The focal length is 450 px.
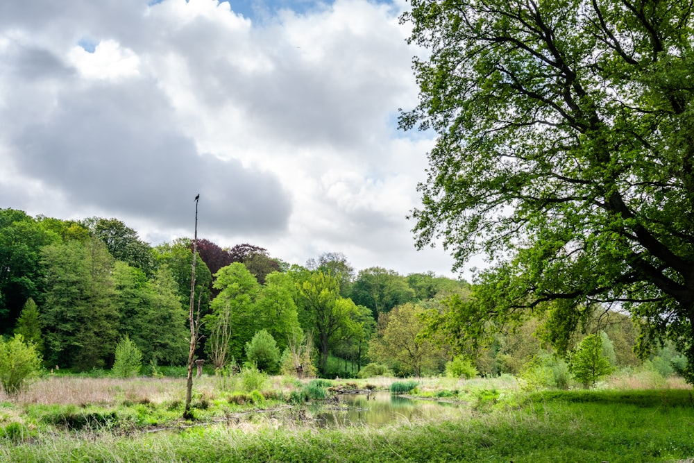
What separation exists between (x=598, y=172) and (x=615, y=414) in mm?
5930

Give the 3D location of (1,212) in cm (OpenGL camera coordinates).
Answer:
(-3155, 171, -4100)

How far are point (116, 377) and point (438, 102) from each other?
21946 mm

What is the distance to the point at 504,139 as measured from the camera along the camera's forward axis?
1211cm

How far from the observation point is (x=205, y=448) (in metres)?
7.94

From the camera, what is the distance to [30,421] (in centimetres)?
1178

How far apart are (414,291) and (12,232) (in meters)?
50.9

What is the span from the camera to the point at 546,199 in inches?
445

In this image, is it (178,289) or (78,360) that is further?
(178,289)

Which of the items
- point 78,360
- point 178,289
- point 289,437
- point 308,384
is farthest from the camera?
point 178,289

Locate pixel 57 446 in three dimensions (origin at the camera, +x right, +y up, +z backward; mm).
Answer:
(-5158, -3839, -8023)

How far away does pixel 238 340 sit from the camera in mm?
39906

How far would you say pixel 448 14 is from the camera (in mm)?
11539

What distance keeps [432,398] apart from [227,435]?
20.6 m

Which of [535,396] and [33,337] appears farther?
[33,337]

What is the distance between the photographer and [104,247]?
37125 mm

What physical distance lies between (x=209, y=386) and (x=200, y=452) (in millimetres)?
14446

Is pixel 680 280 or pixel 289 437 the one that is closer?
pixel 289 437

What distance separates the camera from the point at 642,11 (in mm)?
10453

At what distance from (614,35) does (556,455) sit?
10528mm

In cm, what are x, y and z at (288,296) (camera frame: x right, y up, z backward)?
(-555, -618, -4256)

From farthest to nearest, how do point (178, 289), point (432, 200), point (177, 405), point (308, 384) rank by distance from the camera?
point (178, 289) > point (308, 384) > point (177, 405) > point (432, 200)

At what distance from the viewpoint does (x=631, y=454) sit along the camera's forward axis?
294 inches
